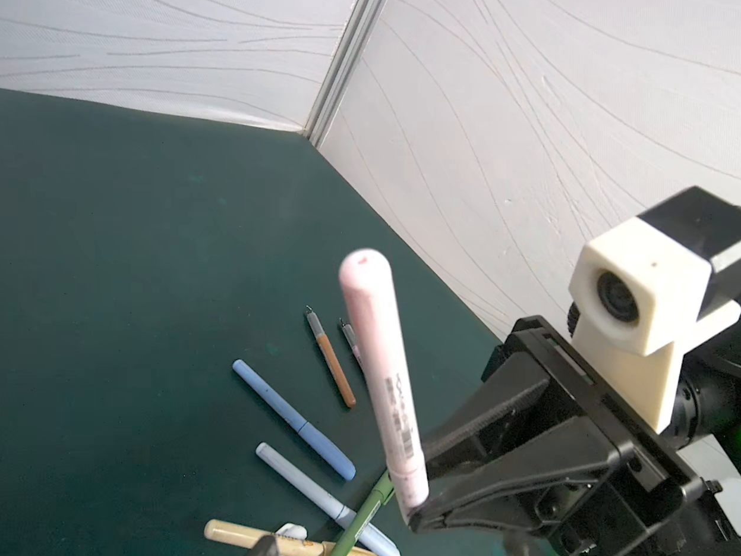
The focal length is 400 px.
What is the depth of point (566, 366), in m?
0.18
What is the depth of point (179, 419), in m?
0.30
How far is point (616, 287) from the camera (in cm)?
12.9
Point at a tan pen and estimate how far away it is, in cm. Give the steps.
Pixel: (312, 319)
Endpoints: (307, 307), (352, 407)
Apparent size = sqrt((352 - 307)**2 + (407 - 307)**2) = 110 px
Actual size ~ 11.9 cm
Depth = focal length * actual size / apparent size = 400 * 11.9 / 110 = 43.3 cm
